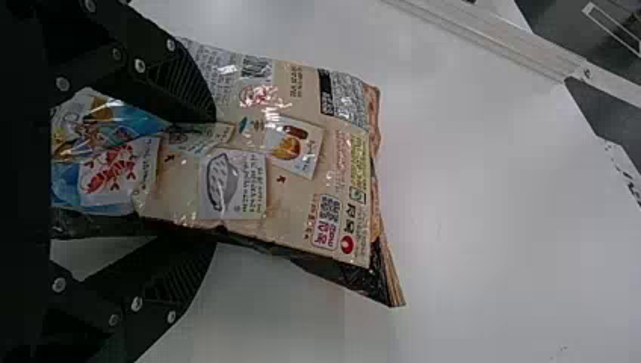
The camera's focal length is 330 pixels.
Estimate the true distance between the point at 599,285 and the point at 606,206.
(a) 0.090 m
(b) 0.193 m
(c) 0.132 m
c
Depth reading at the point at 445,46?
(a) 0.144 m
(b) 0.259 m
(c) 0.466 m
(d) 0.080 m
c
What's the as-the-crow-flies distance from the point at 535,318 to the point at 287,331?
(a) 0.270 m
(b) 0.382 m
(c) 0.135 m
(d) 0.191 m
d
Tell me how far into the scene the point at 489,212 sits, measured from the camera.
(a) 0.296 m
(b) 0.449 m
a
